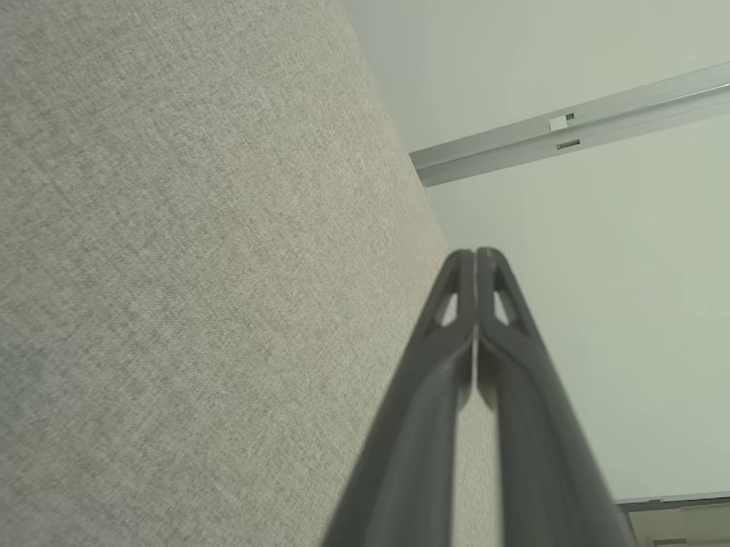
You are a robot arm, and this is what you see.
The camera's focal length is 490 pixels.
**From where this photo was taken, how far away is the surface at (519, 63)? A rough figure will do.**
0.61 m

**Would the surface at (632, 247) be more than 1 m from the camera in this shot? True or false?**
False

**How far away does the surface at (630, 294) sit from the point where this was shot? A rough figure will do.**
0.77 m

**What's the depth of the surface at (644, 428) in this frame? A rough figure will do.**
0.94 m

**what depth is the surface at (163, 402) at
A rough figure will do.**
0.17 m

**Tell me whether the surface at (199, 91) is closer to the camera than the surface at (677, 185). True or false?**
True

